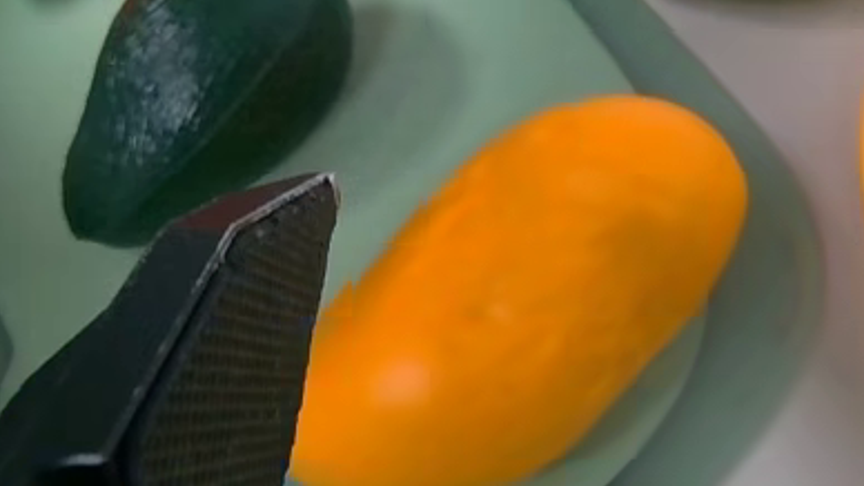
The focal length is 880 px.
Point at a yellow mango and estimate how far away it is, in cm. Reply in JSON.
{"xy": [528, 293], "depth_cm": 16.5}
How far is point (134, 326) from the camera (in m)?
0.064
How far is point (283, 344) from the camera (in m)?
0.083
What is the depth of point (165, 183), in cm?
20.5
